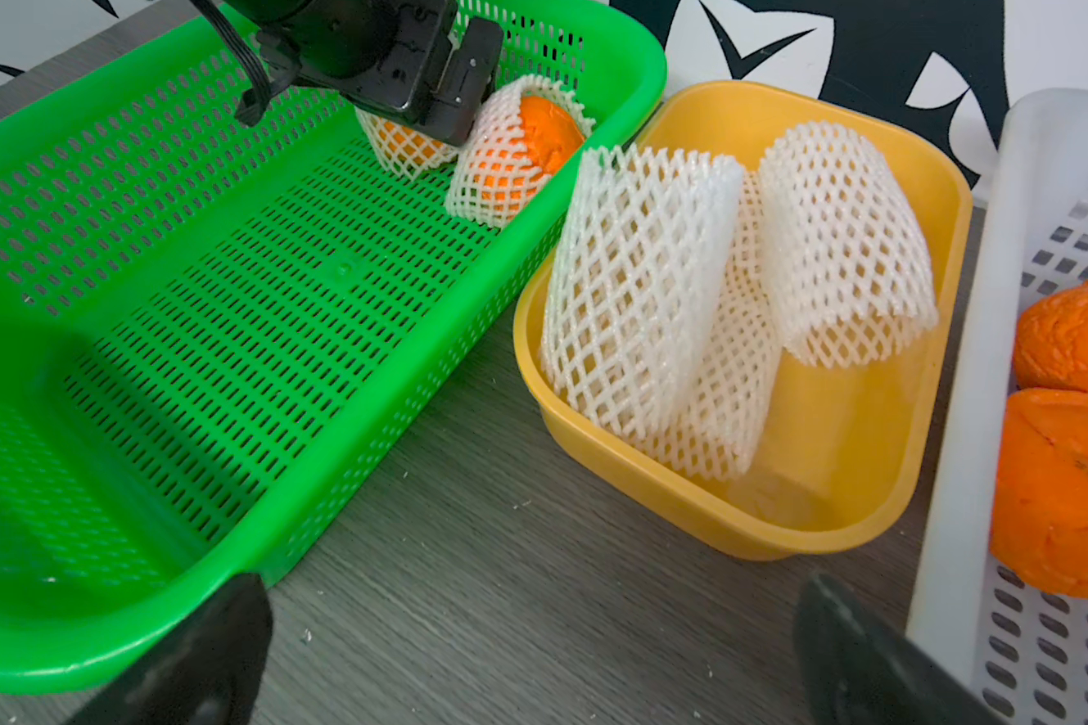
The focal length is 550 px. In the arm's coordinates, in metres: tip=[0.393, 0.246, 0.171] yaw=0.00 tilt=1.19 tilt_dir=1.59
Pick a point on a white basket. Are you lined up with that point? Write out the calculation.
White basket: pixel (976, 313)
Spot straight below the gripper: (558, 714)
Error right in the picture ≈ 0.143 m
Error up in the picture ≈ 0.091 m
Picture right, in the arm's axes = (cos(yaw), sin(yaw)) = (cos(0.00), sin(0.00)) = (1.000, 0.000)
Picture up, in the arm's axes = (-sin(yaw), cos(yaw)) = (0.000, 1.000)
Move = error right * picture right + error up * picture up = 0.143 * (1.000, 0.000) + 0.091 * (0.000, 1.000) = (0.143, 0.091) m
New position = tip + move = (0.393, 0.246) + (0.143, 0.091) = (0.536, 0.337) m
Length of the move = sqrt(0.143^2 + 0.091^2) = 0.169 m
Lined up (within 0.02 m)? 0.169 >= 0.02, so no
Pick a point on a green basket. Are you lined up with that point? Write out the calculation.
Green basket: pixel (38, 469)
Spot straight below the gripper: (558, 714)
Error right in the picture ≈ -0.222 m
Error up in the picture ≈ 0.075 m
Picture right, in the arm's axes = (cos(yaw), sin(yaw)) = (cos(0.00), sin(0.00)) = (1.000, 0.000)
Picture up, in the arm's axes = (-sin(yaw), cos(yaw)) = (0.000, 1.000)
Move = error right * picture right + error up * picture up = -0.222 * (1.000, 0.000) + 0.075 * (0.000, 1.000) = (-0.222, 0.075) m
New position = tip + move = (0.393, 0.246) + (-0.222, 0.075) = (0.171, 0.321) m
Length of the move = sqrt((-0.222)^2 + 0.075^2) = 0.234 m
Lined up (within 0.02 m)? 0.234 >= 0.02, so no
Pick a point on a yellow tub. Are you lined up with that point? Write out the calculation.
Yellow tub: pixel (718, 518)
Spot straight below the gripper: (558, 714)
Error right in the picture ≈ 0.057 m
Error up in the picture ≈ 0.045 m
Picture right, in the arm's axes = (cos(yaw), sin(yaw)) = (cos(0.00), sin(0.00)) = (1.000, 0.000)
Picture up, in the arm's axes = (-sin(yaw), cos(yaw)) = (0.000, 1.000)
Move = error right * picture right + error up * picture up = 0.057 * (1.000, 0.000) + 0.045 * (0.000, 1.000) = (0.057, 0.045) m
New position = tip + move = (0.393, 0.246) + (0.057, 0.045) = (0.450, 0.291) m
Length of the move = sqrt(0.057^2 + 0.045^2) = 0.073 m
Lined up (within 0.02 m)? 0.073 >= 0.02, so no
